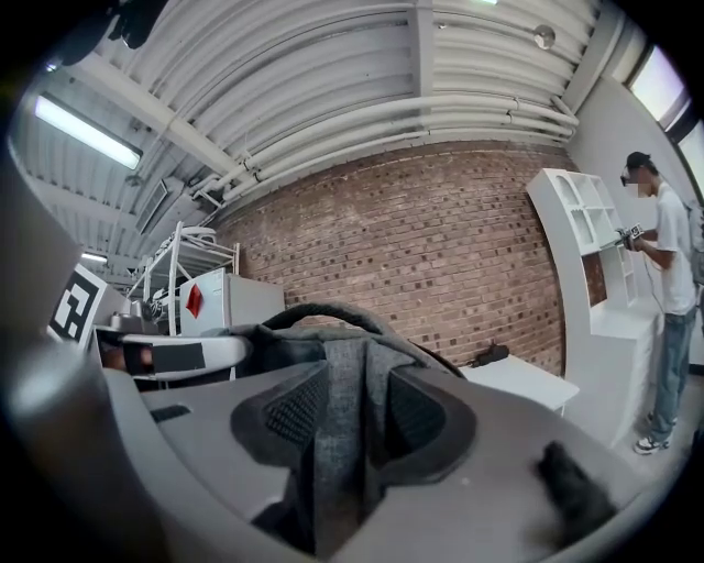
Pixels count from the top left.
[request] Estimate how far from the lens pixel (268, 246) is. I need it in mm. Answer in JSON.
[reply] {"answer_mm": 1413}
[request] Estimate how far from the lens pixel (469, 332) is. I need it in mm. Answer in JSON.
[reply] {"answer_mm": 947}
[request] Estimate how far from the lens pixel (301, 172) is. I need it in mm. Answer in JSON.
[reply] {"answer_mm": 1391}
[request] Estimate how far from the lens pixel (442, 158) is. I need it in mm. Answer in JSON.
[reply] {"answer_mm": 1133}
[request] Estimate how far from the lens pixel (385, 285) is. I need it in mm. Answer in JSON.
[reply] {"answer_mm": 1120}
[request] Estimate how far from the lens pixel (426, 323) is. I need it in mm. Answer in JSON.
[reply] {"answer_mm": 1024}
